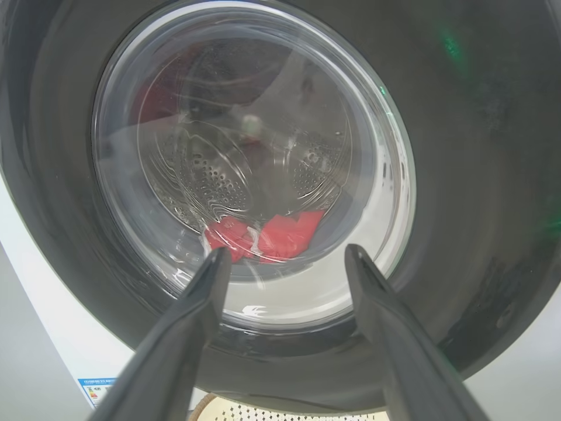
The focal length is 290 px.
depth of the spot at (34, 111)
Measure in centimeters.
approximately 26.5 centimeters
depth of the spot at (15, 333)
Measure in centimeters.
approximately 74.4 centimeters
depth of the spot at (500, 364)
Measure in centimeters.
approximately 61.8 centimeters
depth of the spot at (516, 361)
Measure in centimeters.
approximately 62.3 centimeters
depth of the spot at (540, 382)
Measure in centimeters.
approximately 57.0 centimeters
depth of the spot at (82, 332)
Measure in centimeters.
approximately 41.4 centimeters
